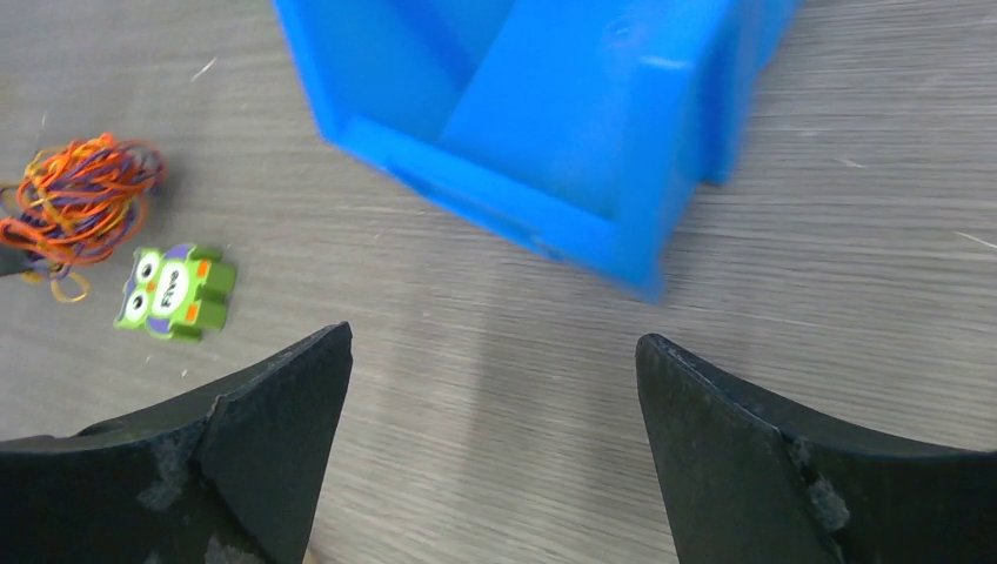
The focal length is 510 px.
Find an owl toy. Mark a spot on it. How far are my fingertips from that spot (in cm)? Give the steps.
Where the fingertips would meet: pixel (490, 341), depth: about 14.9 cm
Owl toy: pixel (181, 282), depth: about 28.3 cm
Forward = object depth - fingertip depth = 28.3 - 14.9 = 13.4 cm
Right of the fingertips: about -17.6 cm
Down from the fingertips: about -1.7 cm
Distance = sqrt(forward^2 + right^2 + down^2) = sqrt(13.4^2 + (-17.6)^2 + (-1.7)^2) = 22.2 cm
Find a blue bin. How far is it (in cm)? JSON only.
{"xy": [551, 111], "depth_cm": 23.9}
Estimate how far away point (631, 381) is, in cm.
19.9
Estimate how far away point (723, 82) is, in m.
0.14
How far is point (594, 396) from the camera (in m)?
0.20
